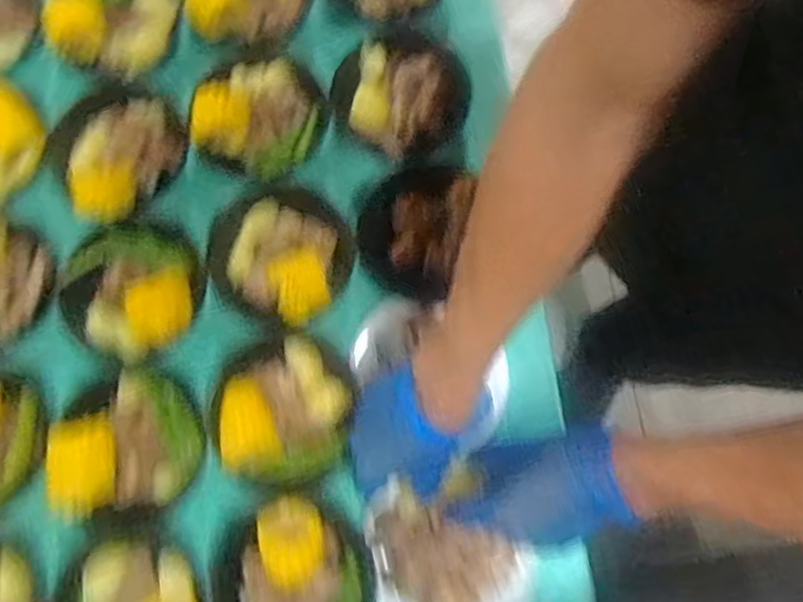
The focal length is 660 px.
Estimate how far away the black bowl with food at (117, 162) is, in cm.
66.5
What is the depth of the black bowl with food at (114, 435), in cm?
59.8
